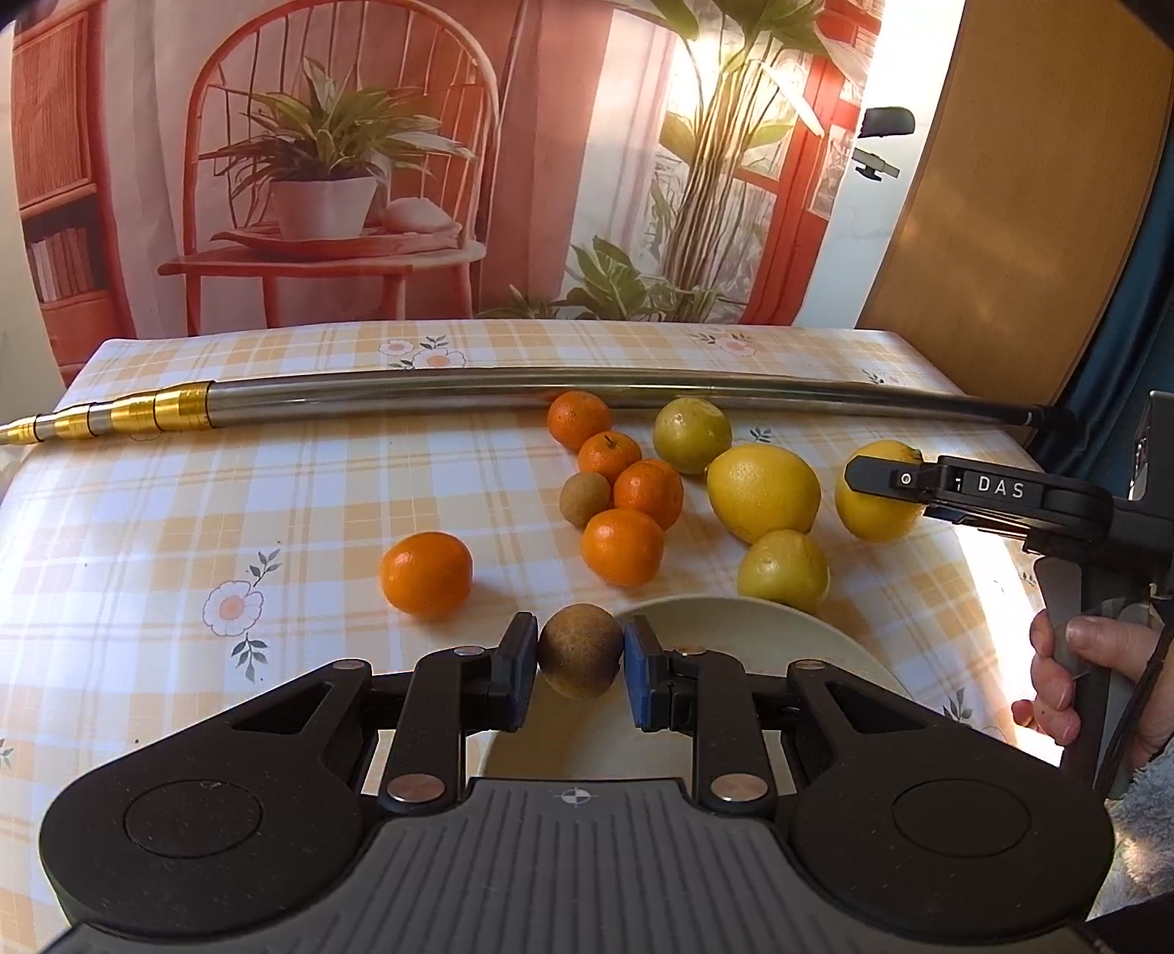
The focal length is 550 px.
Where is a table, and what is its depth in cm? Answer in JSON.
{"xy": [219, 500], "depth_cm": 25.1}
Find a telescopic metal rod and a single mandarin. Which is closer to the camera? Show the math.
Telescopic metal rod: at (513, 388), depth ≈ 33.0 cm
Single mandarin: at (425, 573), depth ≈ 21.3 cm
Comparison: 21.3 < 33.0
Closer to the camera: single mandarin
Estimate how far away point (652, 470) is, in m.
0.27
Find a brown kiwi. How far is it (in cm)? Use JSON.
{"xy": [579, 650], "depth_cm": 12.9}
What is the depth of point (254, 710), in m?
0.07
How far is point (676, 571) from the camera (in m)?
0.27
